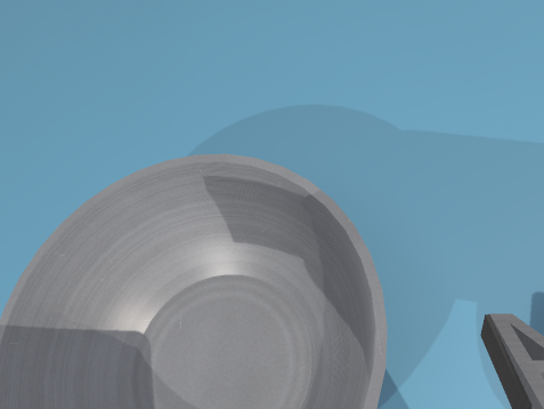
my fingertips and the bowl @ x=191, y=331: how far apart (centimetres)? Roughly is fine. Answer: My estimate: 9 cm.
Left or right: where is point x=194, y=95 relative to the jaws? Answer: Hmm, left.
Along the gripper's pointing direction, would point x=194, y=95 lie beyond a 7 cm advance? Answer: yes
